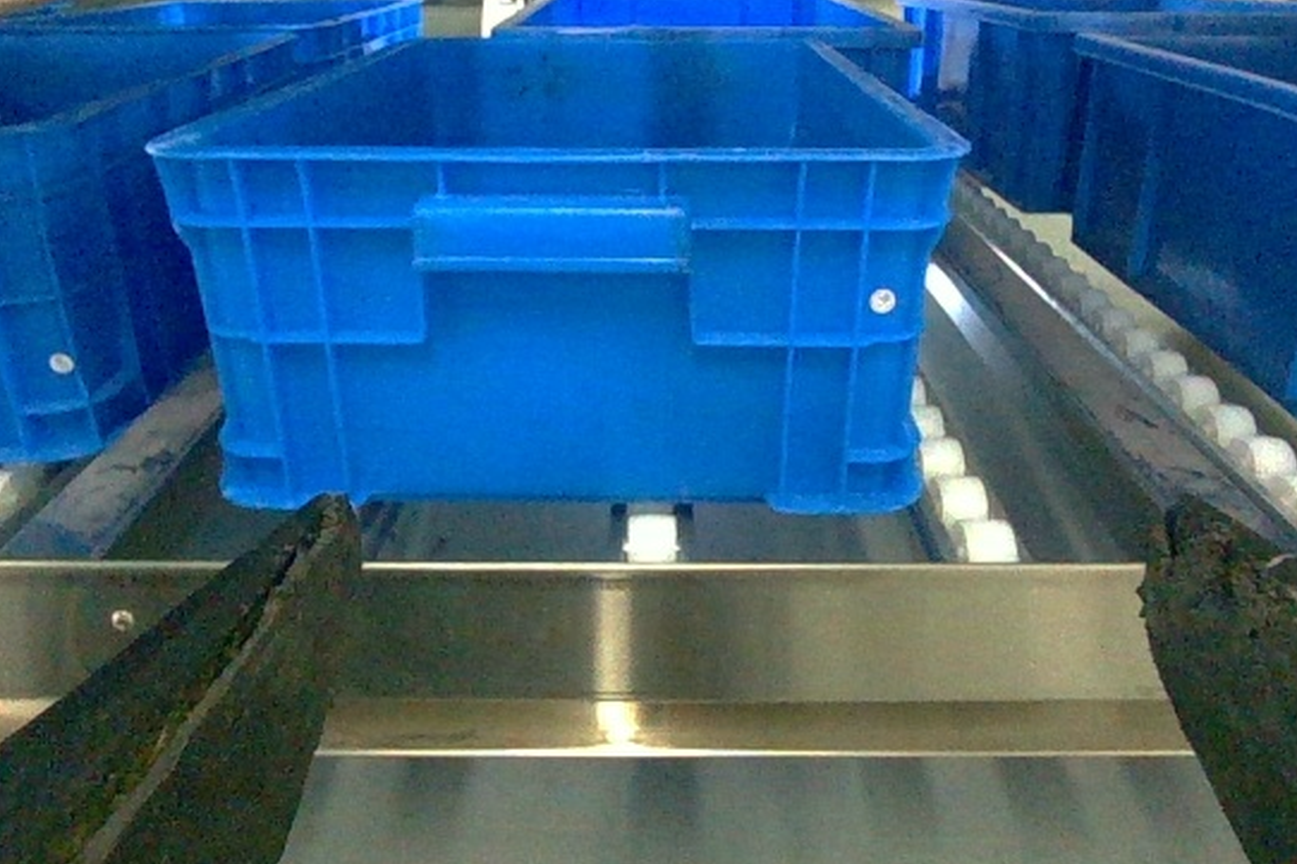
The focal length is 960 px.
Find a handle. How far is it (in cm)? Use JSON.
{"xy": [465, 233], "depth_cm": 35.9}
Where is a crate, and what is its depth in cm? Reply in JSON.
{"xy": [530, 269], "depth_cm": 36.1}
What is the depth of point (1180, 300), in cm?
65.3
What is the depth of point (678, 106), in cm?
77.8
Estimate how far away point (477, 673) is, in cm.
37.7
